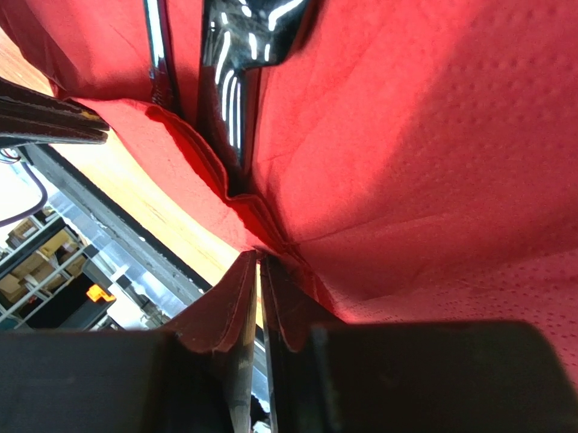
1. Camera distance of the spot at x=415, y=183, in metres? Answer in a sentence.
Seen from the camera, the spot at x=415, y=183 lies at a depth of 0.072m.
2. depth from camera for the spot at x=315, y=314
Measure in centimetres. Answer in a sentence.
The distance from the camera to the spot at x=315, y=314 is 8.7cm.
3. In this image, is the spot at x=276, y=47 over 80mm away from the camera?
Nope
